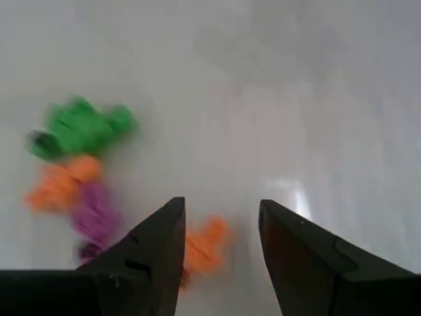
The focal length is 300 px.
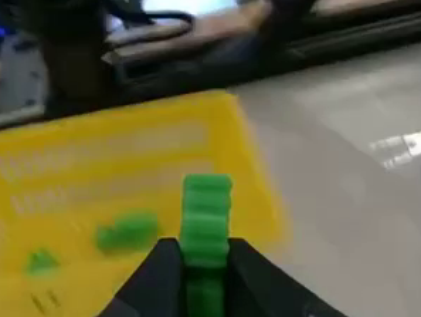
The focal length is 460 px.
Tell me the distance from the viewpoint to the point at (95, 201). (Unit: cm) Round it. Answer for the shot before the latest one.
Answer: 14 cm
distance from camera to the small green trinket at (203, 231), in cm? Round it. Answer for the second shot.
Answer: 10 cm
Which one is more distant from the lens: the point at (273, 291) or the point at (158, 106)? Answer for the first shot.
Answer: the point at (158, 106)
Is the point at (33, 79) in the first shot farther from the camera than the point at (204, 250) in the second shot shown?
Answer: yes
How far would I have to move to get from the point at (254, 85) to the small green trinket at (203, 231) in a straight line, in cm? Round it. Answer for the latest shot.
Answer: 32 cm
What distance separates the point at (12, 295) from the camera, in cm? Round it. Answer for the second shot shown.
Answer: 16 cm
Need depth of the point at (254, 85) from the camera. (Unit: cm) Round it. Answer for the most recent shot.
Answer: 41 cm
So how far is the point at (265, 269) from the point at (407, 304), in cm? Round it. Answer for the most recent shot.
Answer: 15 cm
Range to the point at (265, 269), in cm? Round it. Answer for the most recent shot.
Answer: 9 cm
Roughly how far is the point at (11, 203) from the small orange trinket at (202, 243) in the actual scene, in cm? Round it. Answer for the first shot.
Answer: 10 cm
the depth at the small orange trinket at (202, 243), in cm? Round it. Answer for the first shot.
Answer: 14 cm
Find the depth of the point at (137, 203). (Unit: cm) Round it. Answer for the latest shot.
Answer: 28 cm
